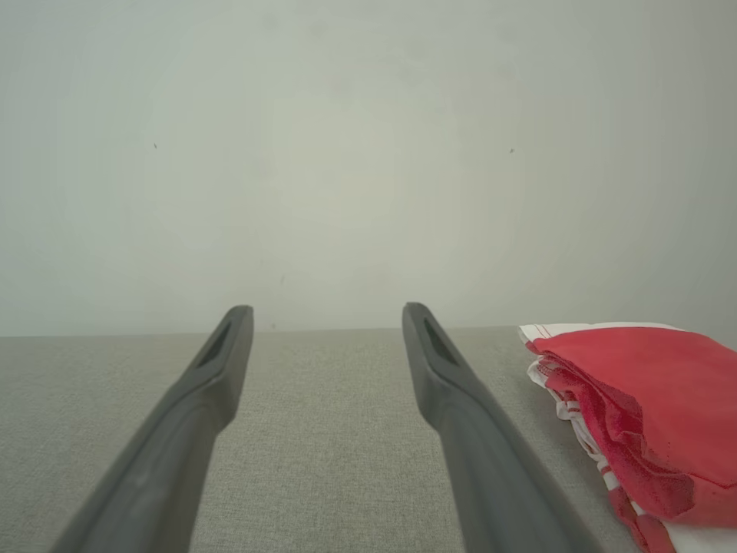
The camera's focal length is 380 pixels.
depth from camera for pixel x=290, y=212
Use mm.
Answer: 613 millimeters
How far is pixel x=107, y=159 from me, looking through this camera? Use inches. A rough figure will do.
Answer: 23 inches
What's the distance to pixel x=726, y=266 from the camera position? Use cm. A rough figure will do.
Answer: 62 centimeters
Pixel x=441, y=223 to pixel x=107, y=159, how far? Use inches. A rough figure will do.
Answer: 22 inches
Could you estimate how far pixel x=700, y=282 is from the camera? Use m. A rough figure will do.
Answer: 0.63 meters
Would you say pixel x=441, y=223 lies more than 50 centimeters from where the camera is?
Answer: yes
